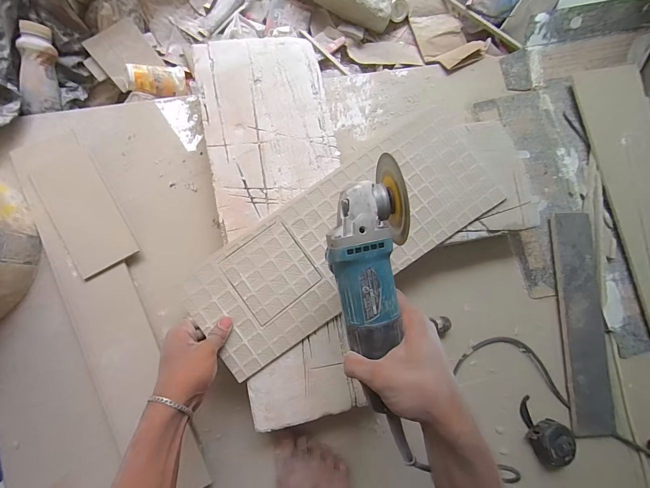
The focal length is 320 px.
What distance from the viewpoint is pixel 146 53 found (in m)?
0.599

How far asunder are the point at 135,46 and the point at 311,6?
1.157ft

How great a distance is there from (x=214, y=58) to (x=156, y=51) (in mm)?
196

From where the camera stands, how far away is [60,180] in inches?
20.08

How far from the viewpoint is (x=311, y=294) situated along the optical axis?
47.0 centimetres

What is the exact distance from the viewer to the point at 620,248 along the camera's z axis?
23.15 inches

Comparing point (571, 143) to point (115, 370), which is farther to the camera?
point (571, 143)

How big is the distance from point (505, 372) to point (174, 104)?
74.5 centimetres

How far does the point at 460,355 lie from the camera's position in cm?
55.8

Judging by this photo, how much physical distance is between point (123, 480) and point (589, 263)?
0.747 m

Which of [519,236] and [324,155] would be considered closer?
[324,155]

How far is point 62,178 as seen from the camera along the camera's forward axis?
511 millimetres

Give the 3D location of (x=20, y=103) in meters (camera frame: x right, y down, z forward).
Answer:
(-0.491, -0.226, 0.516)

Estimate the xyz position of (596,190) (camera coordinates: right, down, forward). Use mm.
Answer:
(500, -99, 590)

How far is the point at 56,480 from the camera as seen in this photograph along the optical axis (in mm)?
459

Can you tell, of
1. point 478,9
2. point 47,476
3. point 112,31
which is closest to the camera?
point 47,476

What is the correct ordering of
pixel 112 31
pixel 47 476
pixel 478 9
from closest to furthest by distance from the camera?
1. pixel 47 476
2. pixel 112 31
3. pixel 478 9

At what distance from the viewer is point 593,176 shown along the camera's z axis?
0.595m

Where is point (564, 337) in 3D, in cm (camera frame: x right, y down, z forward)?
(42.6, 16.7, 57.0)

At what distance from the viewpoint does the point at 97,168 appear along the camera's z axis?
0.526 m

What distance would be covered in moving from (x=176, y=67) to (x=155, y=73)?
4.2cm

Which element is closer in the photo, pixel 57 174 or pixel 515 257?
pixel 57 174

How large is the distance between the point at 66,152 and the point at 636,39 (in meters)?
1.032
